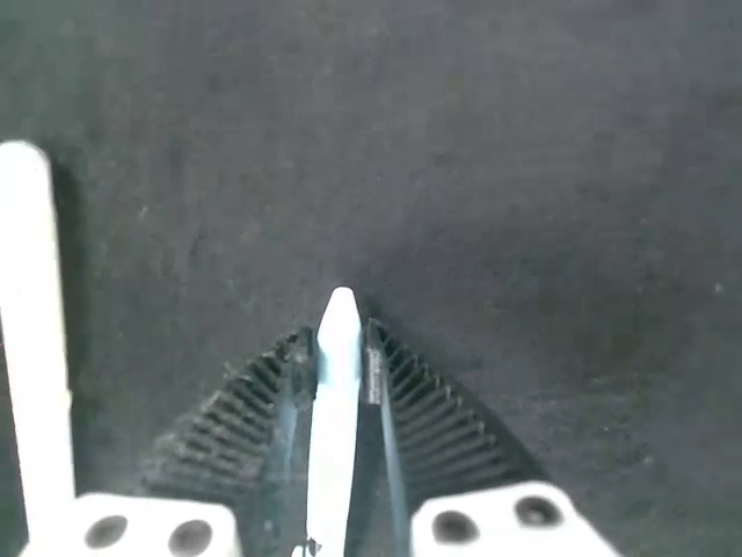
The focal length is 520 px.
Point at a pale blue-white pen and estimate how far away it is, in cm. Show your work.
Position in the image: (334, 407)
Edges: (312, 420), (356, 423)
Apparent span = √((356 − 312)² + (423 − 420)²) = 44 px
Actual span ≈ 1.1 cm
Depth = focal length × actual span ÷ apparent span = 520 × 1.1 ÷ 44 = 13.0 cm
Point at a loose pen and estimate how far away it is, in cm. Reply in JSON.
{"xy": [29, 337], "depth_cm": 13.7}
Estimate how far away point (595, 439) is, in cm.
14.9
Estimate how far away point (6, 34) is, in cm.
11.7
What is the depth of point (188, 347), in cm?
14.0
